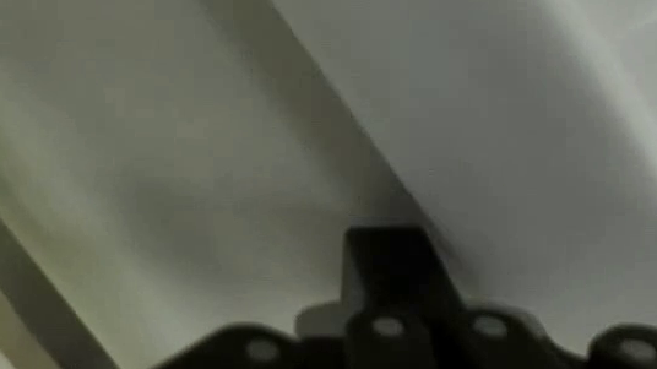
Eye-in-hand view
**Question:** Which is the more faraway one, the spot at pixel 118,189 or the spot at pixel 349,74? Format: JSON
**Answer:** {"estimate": "spot at pixel 118,189"}

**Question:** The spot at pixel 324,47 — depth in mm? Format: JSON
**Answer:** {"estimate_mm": 158}

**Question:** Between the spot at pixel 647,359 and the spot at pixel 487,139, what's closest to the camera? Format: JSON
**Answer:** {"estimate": "spot at pixel 647,359"}

